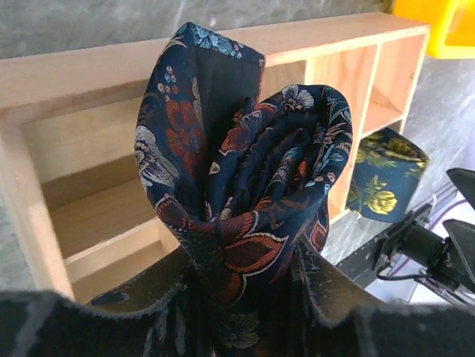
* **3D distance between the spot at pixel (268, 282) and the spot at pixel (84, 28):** 148 millimetres
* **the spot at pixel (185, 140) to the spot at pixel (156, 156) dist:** 16 millimetres
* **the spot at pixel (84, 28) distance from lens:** 182 millimetres
